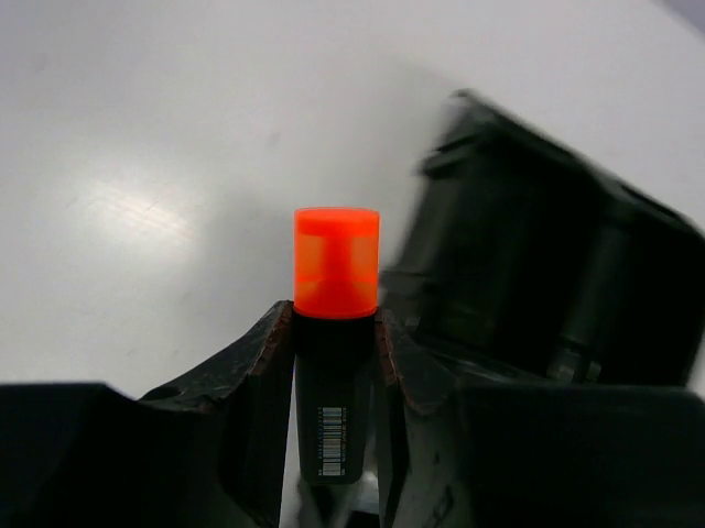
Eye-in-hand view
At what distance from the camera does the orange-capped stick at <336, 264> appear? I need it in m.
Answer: About 0.13 m.
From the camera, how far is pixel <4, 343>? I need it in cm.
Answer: About 26 cm.
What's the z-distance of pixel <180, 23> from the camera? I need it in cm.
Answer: About 28 cm.
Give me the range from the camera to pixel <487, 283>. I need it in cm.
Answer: About 35 cm.
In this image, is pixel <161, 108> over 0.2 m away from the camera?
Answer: Yes.
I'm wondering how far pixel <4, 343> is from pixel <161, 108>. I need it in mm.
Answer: About 174 mm.
